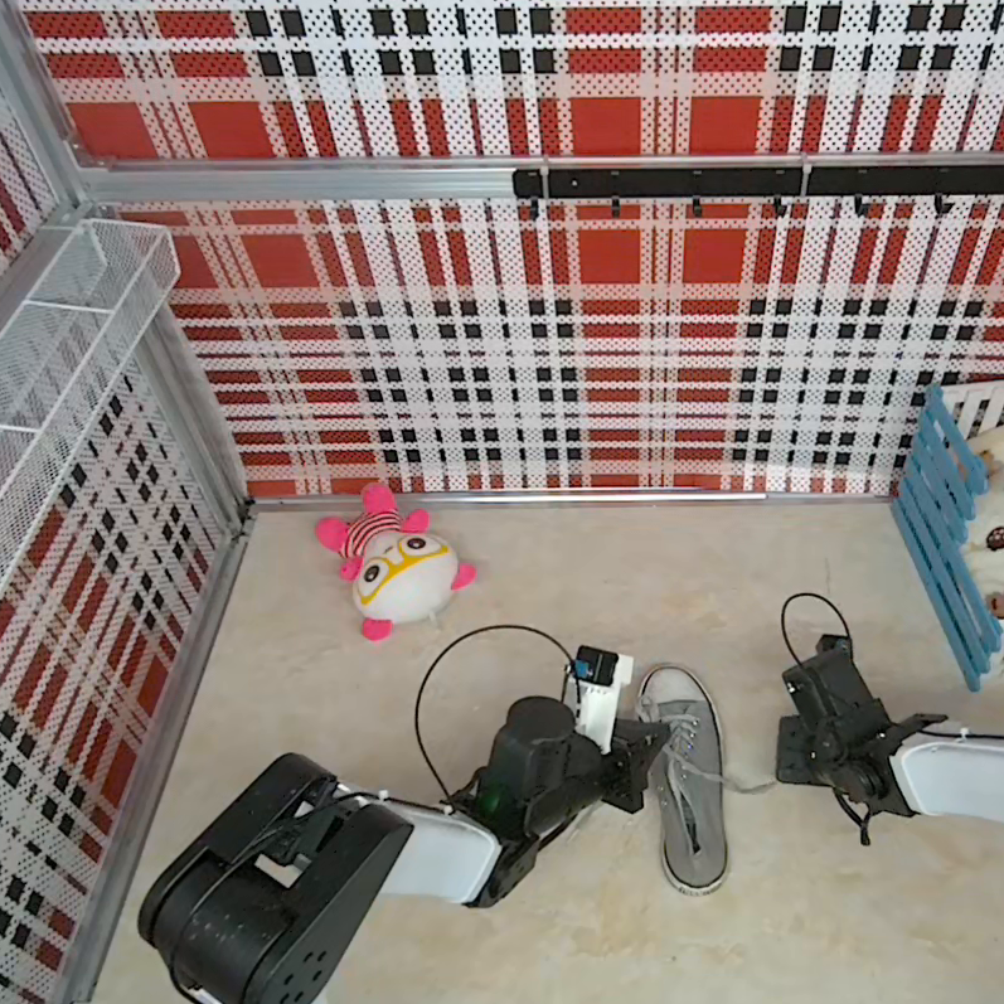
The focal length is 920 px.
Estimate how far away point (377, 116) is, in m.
0.888
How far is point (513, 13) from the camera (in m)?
0.811
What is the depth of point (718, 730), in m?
0.986
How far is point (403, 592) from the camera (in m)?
1.065
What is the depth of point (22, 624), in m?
0.853
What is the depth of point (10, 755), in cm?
84.0
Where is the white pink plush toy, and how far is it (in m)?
(401, 568), 1.065 m
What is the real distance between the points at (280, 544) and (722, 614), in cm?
58.1
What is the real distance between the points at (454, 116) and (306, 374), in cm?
40.0
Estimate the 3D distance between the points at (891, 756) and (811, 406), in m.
0.607
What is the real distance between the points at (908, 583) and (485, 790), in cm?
63.2
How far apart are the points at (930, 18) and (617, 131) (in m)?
0.297
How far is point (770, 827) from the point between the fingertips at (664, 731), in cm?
15.3
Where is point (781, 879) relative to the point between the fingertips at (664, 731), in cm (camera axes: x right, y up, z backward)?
11.5, -14.4, 1.2
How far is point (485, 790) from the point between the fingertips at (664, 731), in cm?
22.7
